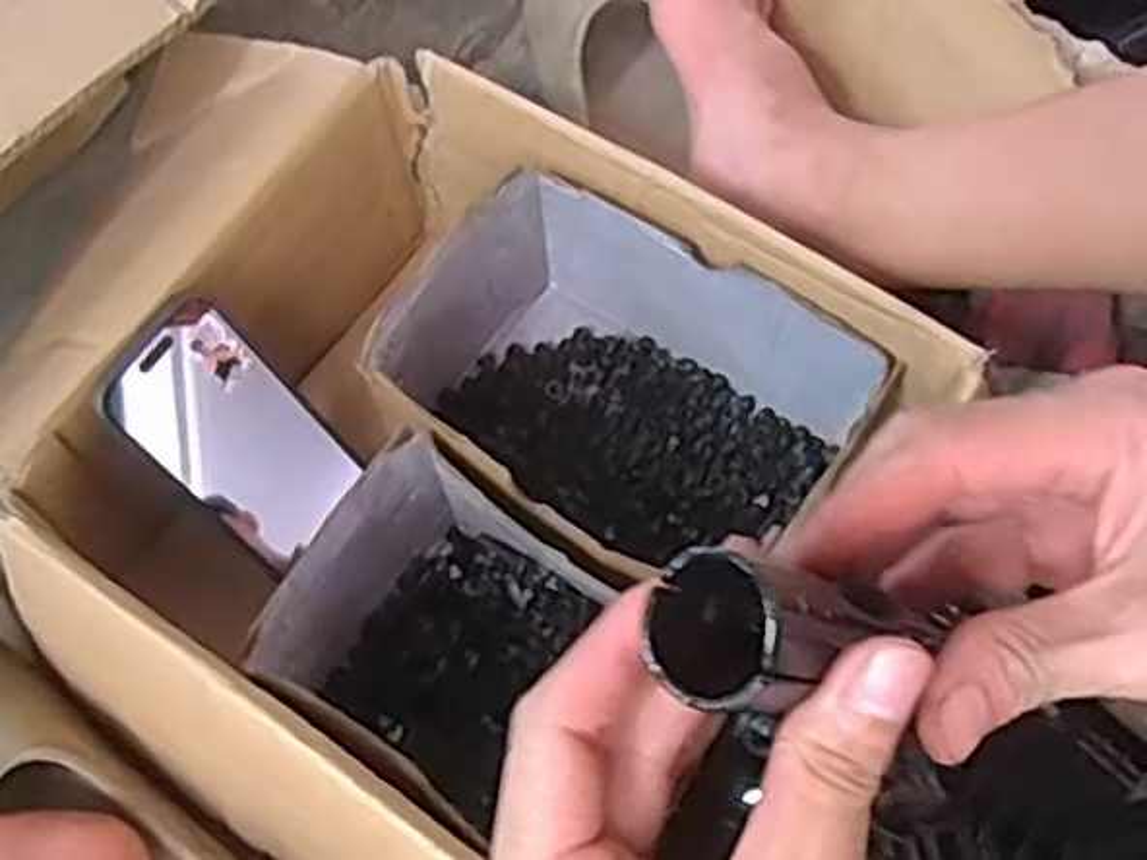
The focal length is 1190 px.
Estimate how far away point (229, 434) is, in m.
0.546
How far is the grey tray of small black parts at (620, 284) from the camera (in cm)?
57.9
